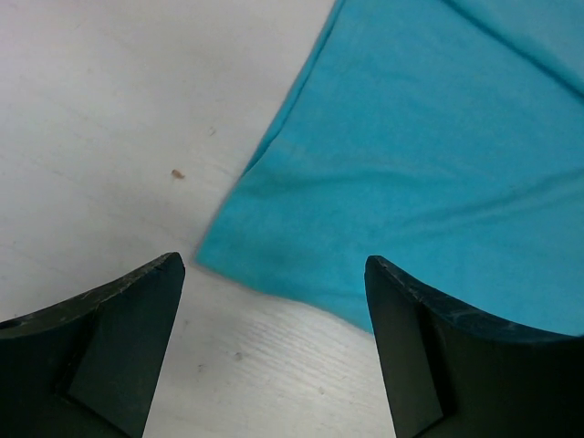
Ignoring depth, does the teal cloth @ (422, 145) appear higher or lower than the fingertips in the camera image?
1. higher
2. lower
1.
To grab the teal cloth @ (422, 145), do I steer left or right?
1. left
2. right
2.
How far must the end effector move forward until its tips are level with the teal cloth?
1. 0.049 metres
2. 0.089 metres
2.
